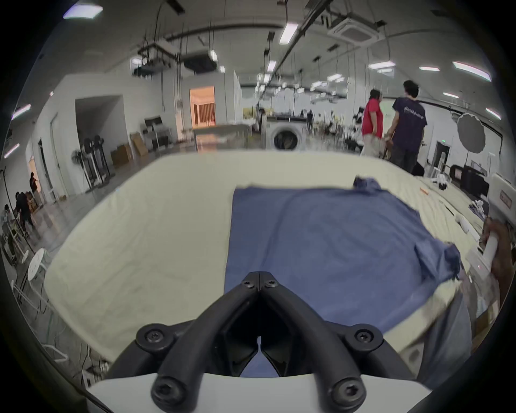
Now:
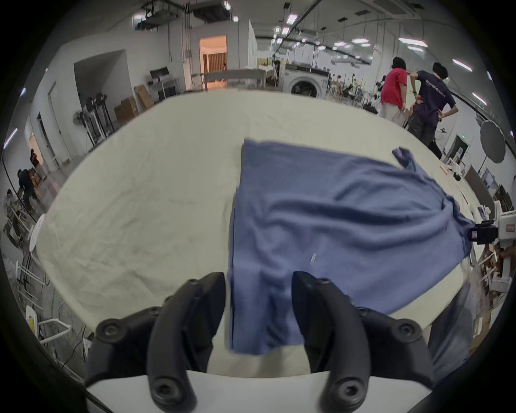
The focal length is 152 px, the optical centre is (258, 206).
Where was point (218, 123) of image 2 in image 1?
[203, 198]
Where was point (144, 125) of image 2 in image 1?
[140, 192]
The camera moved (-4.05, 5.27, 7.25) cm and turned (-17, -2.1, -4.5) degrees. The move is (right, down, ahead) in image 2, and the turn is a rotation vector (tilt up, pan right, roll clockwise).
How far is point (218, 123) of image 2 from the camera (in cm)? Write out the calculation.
Same point in image 1: (203, 198)
Lens distortion: too large to triangulate
Depth ≈ 36.1 cm
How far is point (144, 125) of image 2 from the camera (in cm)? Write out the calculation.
Same point in image 1: (140, 192)
Lens distortion: too large to triangulate
Depth ≈ 39.7 cm
